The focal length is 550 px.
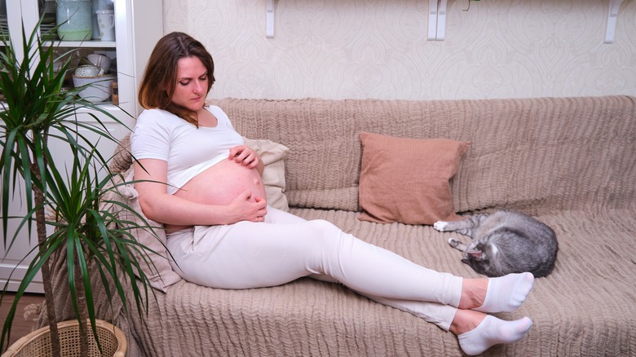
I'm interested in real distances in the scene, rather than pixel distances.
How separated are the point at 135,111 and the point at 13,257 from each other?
0.86 metres

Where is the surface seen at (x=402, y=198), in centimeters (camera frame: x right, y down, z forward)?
(33, 8, 211)

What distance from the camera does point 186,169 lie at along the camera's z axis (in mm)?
1741

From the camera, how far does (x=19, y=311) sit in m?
2.18

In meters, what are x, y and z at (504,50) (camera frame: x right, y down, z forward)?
(0.83, -0.58, 2.45)

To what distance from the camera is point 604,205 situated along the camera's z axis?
7.39 feet

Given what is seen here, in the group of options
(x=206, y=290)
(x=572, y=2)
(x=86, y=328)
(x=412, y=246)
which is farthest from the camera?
(x=572, y=2)

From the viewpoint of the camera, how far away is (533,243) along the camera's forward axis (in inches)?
72.3

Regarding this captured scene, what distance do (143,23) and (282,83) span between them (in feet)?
2.13

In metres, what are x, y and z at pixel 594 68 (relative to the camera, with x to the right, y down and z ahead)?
(1.25, -0.50, 2.47)

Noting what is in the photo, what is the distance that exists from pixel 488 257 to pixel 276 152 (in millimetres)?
880

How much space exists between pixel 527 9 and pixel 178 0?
60.8 inches

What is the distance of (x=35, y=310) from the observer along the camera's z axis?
5.45 feet

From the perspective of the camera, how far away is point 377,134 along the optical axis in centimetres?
221

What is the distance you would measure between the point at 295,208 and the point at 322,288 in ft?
2.20

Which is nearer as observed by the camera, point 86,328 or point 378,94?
point 86,328

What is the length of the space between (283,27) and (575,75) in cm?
134

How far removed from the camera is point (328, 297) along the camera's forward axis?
1.61m

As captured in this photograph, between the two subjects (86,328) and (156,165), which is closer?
(86,328)

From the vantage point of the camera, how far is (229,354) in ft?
5.24

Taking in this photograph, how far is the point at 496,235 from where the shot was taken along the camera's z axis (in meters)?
1.89

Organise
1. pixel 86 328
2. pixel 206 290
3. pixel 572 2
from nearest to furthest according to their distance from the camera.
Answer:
pixel 86 328 → pixel 206 290 → pixel 572 2
